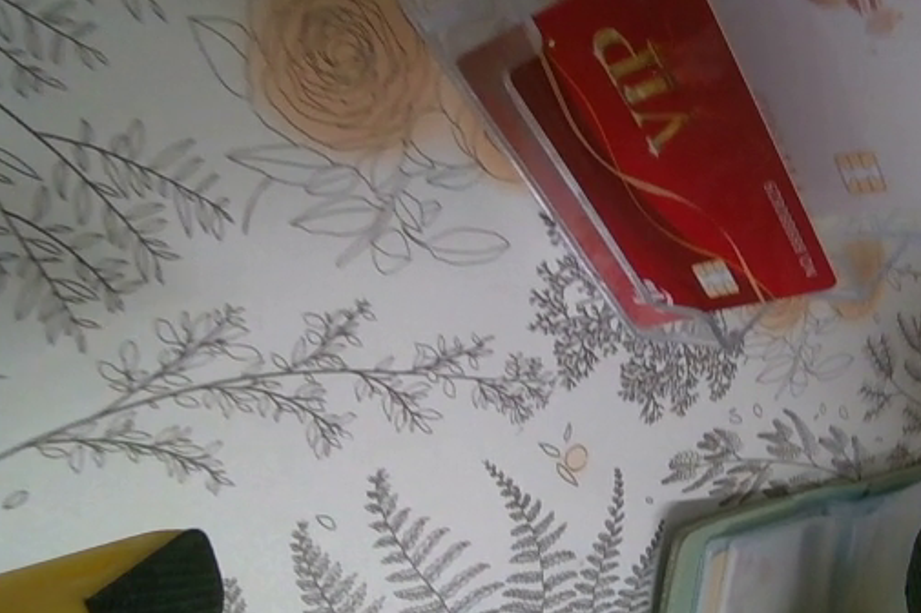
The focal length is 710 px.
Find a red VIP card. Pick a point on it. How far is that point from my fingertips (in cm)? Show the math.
Where the fingertips would meet: at (561, 560), depth ≈ 9.4 cm
Red VIP card: at (637, 93), depth ≈ 14.4 cm
Ahead = object depth - fingertip depth = 14.4 - 9.4 = 5.0 cm
Right of the fingertips ≈ 1.6 cm
Down from the fingertips ≈ -7.6 cm
Distance = √(ahead² + right² + down²) = √(5.0² + 1.6² + (-7.6)²) = 9.2 cm
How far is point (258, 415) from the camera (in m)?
0.147
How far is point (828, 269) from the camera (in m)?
0.160
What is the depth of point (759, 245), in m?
0.161
